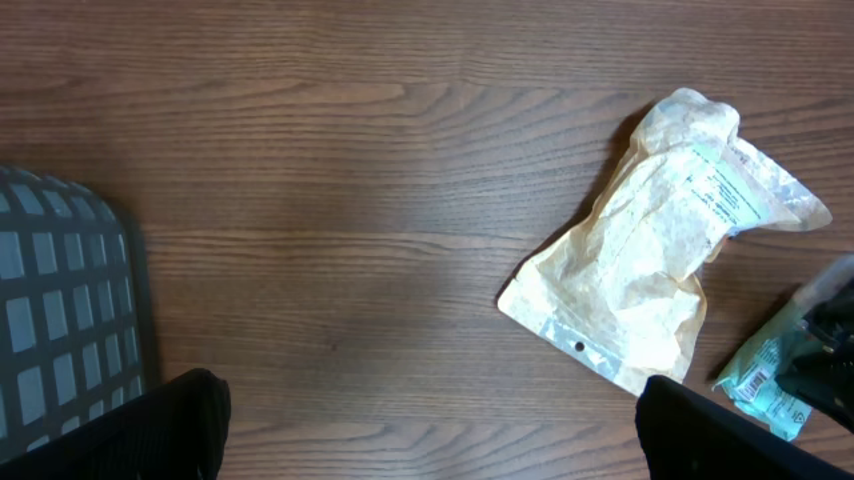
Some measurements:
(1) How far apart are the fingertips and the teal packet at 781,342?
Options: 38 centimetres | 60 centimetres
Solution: 38 centimetres
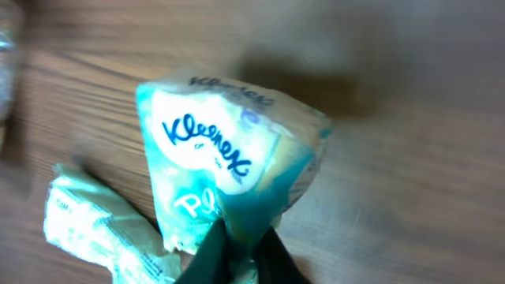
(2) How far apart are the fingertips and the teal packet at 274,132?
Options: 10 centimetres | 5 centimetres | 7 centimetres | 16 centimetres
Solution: 5 centimetres
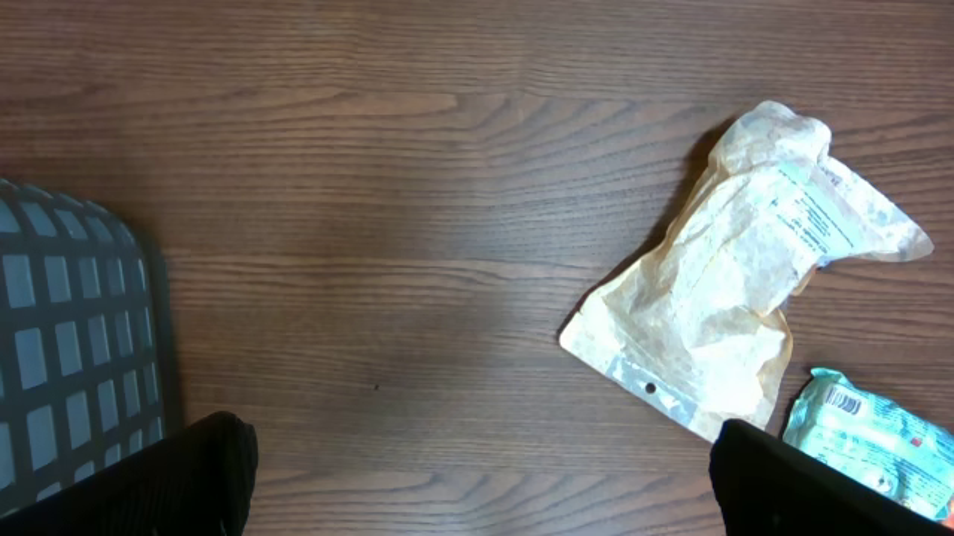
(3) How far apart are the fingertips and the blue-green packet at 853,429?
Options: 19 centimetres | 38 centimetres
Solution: 38 centimetres
